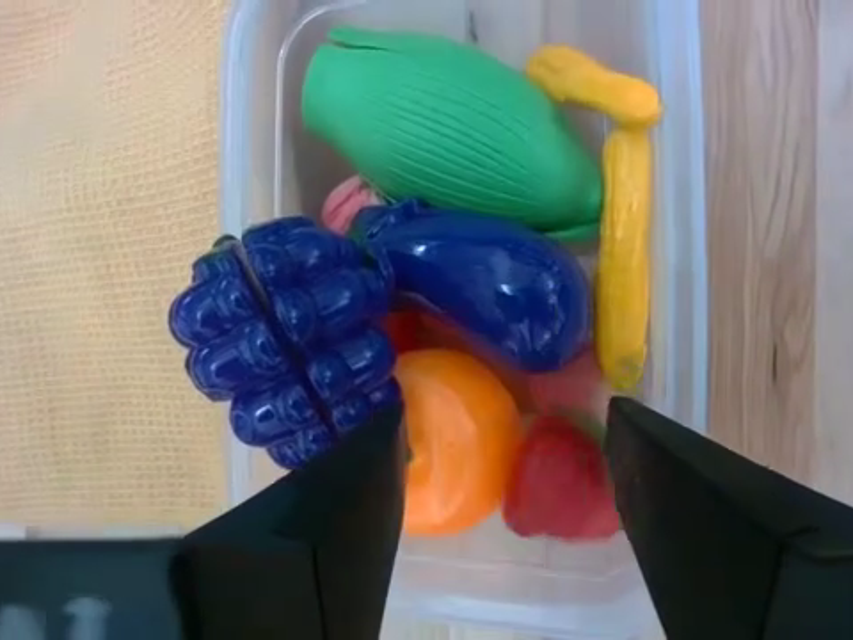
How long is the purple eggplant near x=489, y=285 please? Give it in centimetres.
I make the purple eggplant near x=489, y=285 about 6.2 cm.
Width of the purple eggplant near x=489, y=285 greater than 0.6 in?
Yep
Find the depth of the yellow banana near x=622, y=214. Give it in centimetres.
Approximately 14.0 cm.
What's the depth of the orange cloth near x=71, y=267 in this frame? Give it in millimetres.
It's roughly 204 mm from the lens.
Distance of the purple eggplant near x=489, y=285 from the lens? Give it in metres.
Roughly 0.136 m.
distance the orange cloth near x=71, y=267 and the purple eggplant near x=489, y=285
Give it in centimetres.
roughly 16.0 cm
